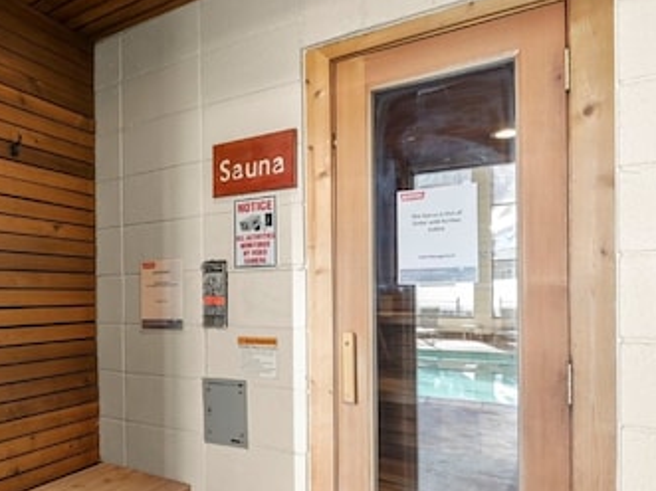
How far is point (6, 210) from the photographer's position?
6.78 ft

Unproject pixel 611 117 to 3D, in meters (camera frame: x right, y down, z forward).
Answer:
(0.76, -0.34, 1.79)

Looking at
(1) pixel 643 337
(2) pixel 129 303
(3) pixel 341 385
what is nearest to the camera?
(1) pixel 643 337

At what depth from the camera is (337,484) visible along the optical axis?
1.99 m

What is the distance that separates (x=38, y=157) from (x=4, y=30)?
520 millimetres

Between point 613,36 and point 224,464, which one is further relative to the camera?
point 224,464

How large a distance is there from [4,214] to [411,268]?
1585mm

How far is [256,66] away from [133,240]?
2.98 feet

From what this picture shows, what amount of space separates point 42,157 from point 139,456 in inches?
55.0

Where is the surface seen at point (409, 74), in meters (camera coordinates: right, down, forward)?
(0.25, -0.57, 2.04)

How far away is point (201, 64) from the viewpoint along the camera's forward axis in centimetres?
234

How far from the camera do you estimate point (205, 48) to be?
92.1 inches

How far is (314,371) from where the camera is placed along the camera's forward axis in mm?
2045

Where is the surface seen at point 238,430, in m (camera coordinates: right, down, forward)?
(-0.36, 0.74, 2.13)

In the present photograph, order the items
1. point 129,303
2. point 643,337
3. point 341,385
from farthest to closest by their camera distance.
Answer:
point 129,303, point 341,385, point 643,337

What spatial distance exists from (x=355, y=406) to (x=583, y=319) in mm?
753

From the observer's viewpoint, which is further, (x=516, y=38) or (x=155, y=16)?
(x=155, y=16)

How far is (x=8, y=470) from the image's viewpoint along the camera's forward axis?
1965mm

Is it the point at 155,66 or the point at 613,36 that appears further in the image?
the point at 155,66

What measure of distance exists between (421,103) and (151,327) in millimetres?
1390

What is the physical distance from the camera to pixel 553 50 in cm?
189

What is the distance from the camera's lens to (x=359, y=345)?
2.02m

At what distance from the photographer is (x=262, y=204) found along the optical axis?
2156mm
